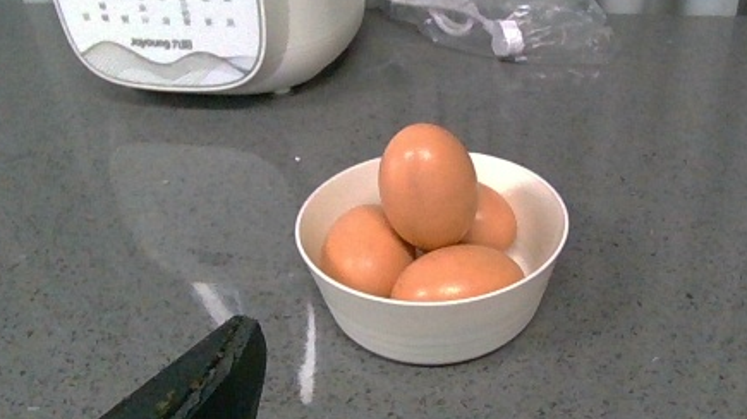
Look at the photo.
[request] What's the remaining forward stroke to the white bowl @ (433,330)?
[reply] 127 mm
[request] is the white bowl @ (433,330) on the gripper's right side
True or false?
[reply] false
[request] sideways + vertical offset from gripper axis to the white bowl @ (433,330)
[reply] left by 24 mm, down by 115 mm
